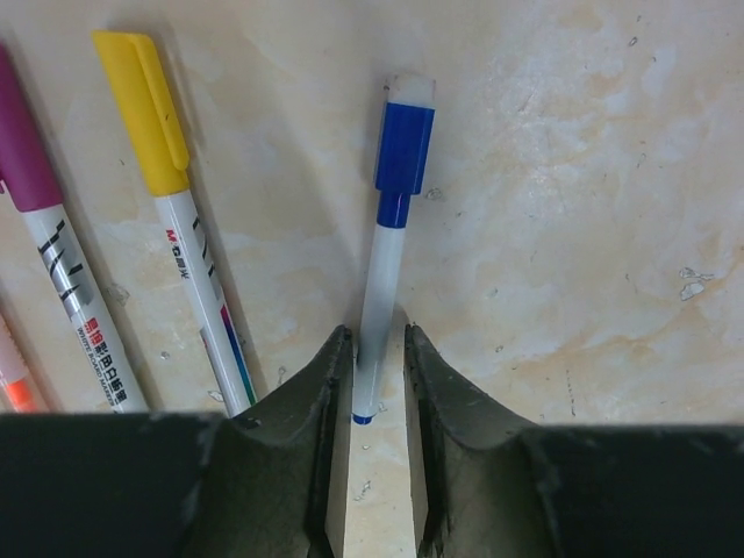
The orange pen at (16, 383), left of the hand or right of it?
left

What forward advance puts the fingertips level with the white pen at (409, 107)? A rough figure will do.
approx. 0.03 metres

